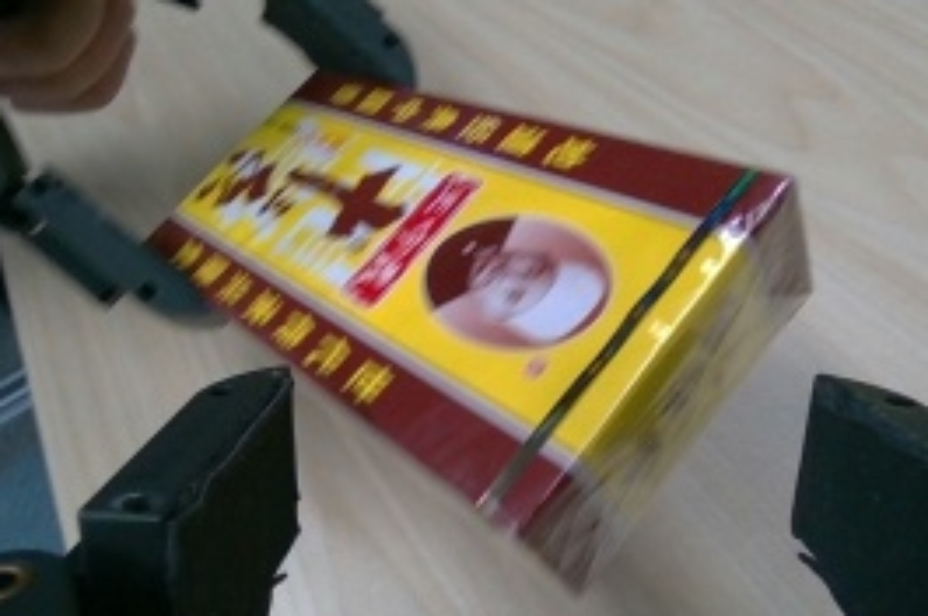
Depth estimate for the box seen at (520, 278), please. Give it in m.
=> Approximately 0.110m.
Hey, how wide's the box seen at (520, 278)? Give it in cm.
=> 5.7cm wide.
